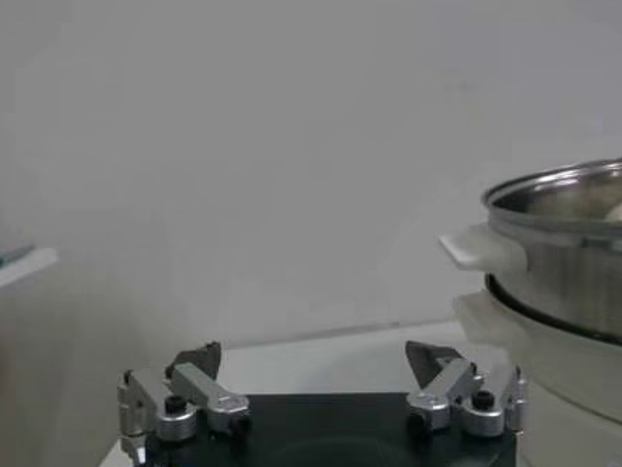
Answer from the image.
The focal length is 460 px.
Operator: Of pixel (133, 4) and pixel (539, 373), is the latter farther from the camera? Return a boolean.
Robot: False
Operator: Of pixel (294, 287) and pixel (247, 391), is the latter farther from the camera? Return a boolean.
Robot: False
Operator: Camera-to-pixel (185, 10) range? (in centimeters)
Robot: 62.8cm
